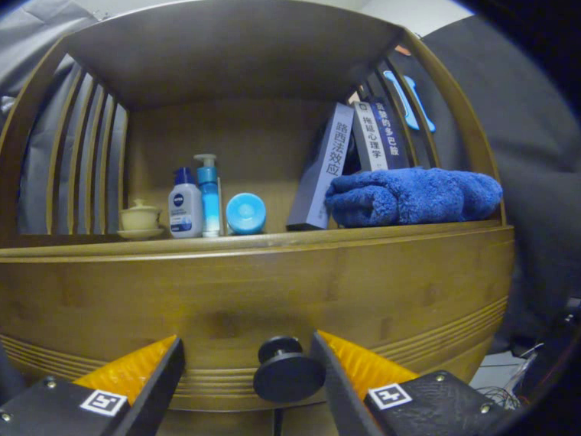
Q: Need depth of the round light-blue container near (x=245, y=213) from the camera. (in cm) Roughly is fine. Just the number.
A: 18
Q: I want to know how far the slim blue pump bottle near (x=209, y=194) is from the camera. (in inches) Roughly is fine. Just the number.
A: 17
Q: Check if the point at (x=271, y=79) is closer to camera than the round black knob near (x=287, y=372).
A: Nope
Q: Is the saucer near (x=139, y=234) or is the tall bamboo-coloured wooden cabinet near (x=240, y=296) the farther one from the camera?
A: saucer
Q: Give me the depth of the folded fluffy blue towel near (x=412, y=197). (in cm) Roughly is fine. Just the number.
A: 19
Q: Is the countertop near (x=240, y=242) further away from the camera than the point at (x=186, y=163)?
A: Nope
